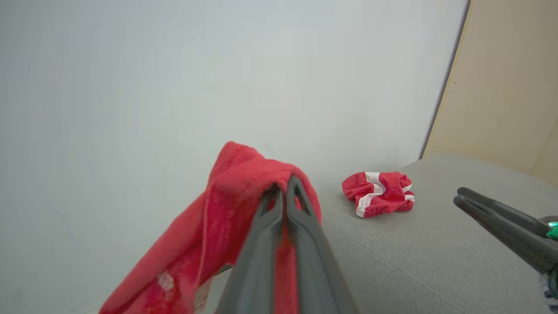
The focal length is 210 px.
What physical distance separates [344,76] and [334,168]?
0.39 m

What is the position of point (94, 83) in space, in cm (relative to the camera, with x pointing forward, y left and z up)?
(38.3, 34.9, 15.9)

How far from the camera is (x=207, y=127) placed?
546mm

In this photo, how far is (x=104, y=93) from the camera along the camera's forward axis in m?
0.40

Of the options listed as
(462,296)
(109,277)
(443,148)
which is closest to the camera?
(462,296)

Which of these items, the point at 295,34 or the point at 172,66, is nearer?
the point at 172,66

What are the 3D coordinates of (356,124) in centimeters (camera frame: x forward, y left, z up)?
(94.7, -34.6, 18.8)

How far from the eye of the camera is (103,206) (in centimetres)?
45.9

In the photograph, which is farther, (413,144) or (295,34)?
(413,144)

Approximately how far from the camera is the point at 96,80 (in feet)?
1.26

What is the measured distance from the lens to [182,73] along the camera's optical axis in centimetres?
47.0

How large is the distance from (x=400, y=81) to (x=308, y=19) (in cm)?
67.7

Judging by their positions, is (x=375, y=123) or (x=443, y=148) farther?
(x=443, y=148)

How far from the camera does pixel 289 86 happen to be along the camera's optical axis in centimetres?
65.7

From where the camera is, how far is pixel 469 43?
120.5cm

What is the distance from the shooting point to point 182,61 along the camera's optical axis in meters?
0.46

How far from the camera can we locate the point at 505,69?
111.0 cm

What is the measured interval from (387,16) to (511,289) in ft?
3.09

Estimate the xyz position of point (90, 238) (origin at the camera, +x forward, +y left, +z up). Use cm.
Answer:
(46.3, 43.0, -16.4)

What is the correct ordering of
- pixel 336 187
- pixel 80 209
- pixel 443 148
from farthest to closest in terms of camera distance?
pixel 443 148 > pixel 336 187 > pixel 80 209

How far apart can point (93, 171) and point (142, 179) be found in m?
0.09

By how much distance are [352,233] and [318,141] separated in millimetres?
420

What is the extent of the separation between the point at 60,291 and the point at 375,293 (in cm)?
70.6
